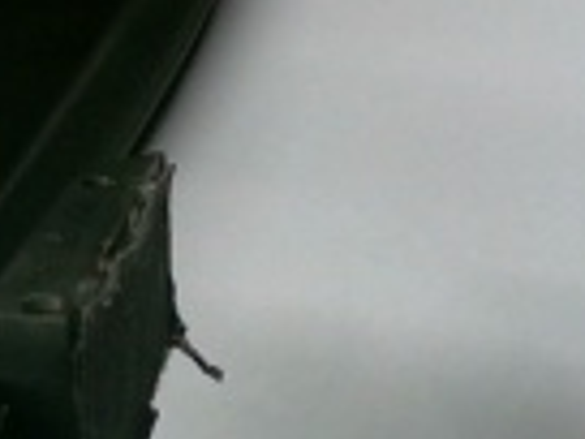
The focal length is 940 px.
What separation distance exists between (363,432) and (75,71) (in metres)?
0.09

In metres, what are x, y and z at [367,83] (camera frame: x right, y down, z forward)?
(0.016, -0.028, 0.193)

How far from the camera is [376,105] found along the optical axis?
189 millimetres

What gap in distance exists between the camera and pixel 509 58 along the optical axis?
187 mm

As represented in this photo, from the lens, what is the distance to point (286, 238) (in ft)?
0.58

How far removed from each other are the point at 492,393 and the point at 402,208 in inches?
1.57

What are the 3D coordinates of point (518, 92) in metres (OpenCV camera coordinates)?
(0.044, -0.025, 0.181)

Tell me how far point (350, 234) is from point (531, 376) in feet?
0.14

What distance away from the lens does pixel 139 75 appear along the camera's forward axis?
0.19m

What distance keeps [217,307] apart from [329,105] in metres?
0.05

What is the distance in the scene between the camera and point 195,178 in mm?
190

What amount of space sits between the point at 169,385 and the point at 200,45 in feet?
0.28

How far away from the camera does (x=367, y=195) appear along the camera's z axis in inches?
6.94

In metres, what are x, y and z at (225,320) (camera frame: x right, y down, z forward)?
(-0.012, 0.018, 0.169)

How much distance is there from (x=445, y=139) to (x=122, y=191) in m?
0.10

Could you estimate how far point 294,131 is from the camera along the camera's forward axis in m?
0.19

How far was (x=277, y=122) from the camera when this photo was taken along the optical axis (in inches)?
7.61

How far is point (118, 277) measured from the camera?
0.270ft
